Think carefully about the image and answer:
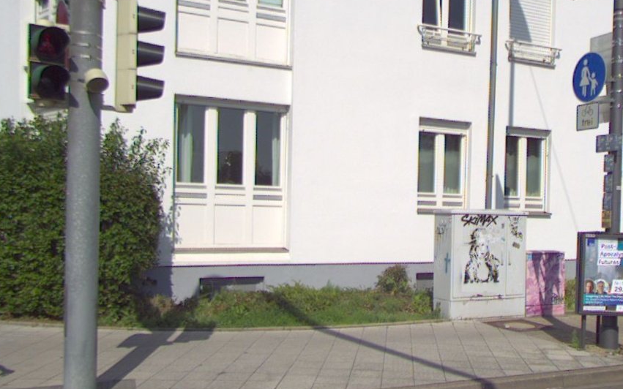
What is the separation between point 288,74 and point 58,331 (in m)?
5.06

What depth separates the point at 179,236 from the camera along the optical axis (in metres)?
11.0

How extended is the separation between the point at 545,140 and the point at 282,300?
21.9 ft

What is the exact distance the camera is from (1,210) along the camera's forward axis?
9624 millimetres

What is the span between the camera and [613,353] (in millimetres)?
7839

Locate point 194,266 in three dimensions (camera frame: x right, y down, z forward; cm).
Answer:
(-170, 103, 1085)

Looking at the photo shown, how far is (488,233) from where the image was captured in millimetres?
10132

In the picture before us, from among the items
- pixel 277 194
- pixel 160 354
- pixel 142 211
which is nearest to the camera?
pixel 160 354

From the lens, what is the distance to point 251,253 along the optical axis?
36.9 ft

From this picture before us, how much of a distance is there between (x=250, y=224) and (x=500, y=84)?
207 inches

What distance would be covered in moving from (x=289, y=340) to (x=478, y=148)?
6100mm

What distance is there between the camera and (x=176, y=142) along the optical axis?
11001 mm

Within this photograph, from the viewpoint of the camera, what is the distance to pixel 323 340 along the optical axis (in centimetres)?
839

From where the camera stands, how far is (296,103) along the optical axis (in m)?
11.5

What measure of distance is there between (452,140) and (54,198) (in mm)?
6931

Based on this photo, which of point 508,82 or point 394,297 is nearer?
point 394,297

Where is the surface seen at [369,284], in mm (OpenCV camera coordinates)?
(967, 1439, 11984)

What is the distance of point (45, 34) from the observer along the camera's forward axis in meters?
5.72

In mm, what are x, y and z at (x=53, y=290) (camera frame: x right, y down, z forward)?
(-3240, 1185, 9470)

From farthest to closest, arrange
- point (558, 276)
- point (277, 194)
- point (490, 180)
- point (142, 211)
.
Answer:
1. point (490, 180)
2. point (277, 194)
3. point (558, 276)
4. point (142, 211)

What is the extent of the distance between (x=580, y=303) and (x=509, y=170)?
591cm

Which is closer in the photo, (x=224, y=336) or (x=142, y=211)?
(x=224, y=336)

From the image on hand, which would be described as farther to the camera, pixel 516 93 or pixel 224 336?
pixel 516 93
